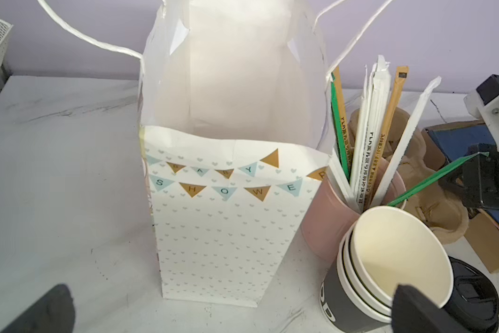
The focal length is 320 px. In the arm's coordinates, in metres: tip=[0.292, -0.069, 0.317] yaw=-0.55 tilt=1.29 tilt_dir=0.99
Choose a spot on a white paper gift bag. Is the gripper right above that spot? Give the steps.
White paper gift bag: pixel (223, 226)
Going straight down, the gripper lands: below the image
Gap right in the image ~ 0.003 m
Gap up in the image ~ 0.092 m
Image right, in the arm's axes = (cos(yaw), sin(yaw)) = (cos(-0.55), sin(-0.55)) = (0.853, -0.523)
Image up, in the arm's axes = (-sin(yaw), cos(yaw)) = (0.523, 0.853)
Move = gap right * image right + gap up * image up = 0.003 * (0.853, -0.523) + 0.092 * (0.523, 0.853) = (0.051, 0.077) m
Target = tip + move = (0.292, -0.069) + (0.051, 0.077) = (0.343, 0.008) m
Length of the move = sqrt(0.051**2 + 0.077**2) = 0.092 m
Lined up (within 0.02 m)? 0.092 >= 0.02, so no
